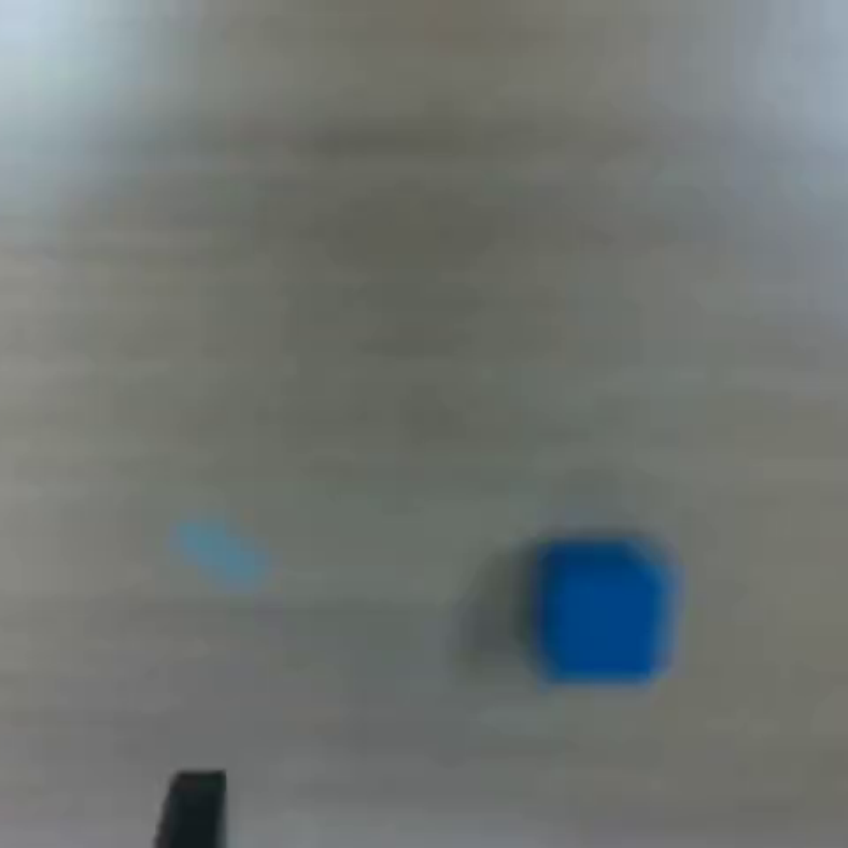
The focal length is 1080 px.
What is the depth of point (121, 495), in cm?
26.5
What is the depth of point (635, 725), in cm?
27.8
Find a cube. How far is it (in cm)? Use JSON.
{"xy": [603, 587], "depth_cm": 24.2}
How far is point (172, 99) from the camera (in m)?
0.247
